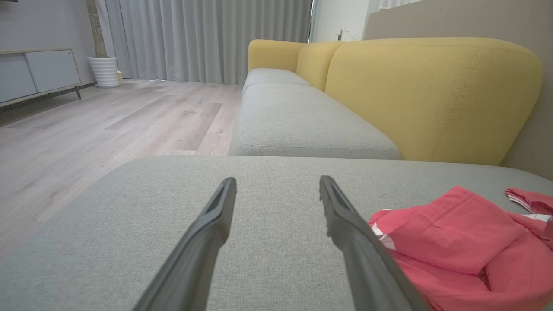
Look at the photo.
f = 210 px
Q: The yellow backrest at pixel (432, 94) — depth?
A: around 24.8 inches
Q: What distance is the floor at pixel (108, 125) from the camera at?
A: around 61.6 inches
Q: What's the distance from my viewpoint to point (474, 236)?
A: around 8.2 inches
